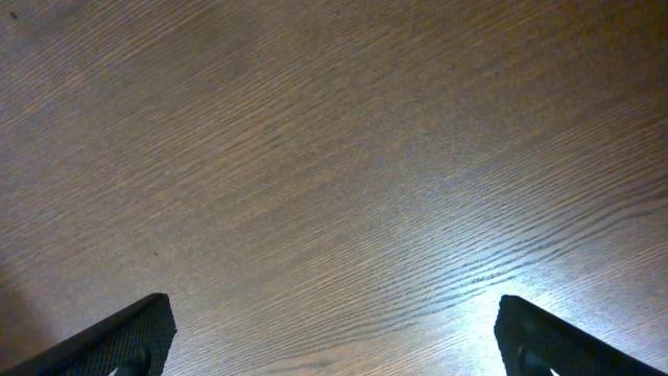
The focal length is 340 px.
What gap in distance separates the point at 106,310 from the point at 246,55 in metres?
0.227

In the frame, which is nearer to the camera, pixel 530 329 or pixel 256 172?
pixel 530 329

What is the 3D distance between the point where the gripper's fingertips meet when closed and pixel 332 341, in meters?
0.194

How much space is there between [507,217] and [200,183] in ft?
0.743

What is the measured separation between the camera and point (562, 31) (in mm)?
224

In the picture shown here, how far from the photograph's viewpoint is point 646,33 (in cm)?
22.4

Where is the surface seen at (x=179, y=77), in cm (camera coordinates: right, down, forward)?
(-10.6, -7.6, 23.5)

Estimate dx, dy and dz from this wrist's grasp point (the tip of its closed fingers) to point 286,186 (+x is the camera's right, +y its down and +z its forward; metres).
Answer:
(-0.032, -0.035, 0.153)

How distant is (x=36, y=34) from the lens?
0.760 ft

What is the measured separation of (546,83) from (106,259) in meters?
0.347

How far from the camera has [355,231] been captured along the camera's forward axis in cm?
25.2

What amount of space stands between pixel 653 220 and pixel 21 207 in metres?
0.470

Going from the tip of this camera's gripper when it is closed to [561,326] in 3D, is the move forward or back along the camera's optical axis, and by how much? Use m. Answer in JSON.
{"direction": "back", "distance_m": 0.023}

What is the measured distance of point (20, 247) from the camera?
0.850 feet

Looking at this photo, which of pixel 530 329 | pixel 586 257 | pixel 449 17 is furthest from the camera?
pixel 586 257

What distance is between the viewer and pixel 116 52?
9.16 inches

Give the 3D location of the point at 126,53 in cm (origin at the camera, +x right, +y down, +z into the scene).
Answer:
(-14.2, -9.2, 23.3)

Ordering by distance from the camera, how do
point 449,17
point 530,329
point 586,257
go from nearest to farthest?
point 530,329 → point 449,17 → point 586,257

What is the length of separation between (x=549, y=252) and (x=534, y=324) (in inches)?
8.27

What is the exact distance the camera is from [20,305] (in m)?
0.267

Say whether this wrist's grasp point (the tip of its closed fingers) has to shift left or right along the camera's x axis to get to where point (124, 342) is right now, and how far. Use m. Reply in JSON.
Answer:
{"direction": "left", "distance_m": 0.045}

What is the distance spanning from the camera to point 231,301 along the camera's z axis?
0.866 ft

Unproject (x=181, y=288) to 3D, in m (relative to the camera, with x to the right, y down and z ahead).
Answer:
(-0.117, 0.080, 0.263)

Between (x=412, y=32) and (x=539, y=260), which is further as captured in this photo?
(x=539, y=260)

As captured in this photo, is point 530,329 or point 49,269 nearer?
point 530,329

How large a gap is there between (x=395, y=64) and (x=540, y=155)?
122 mm

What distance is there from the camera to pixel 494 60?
228mm
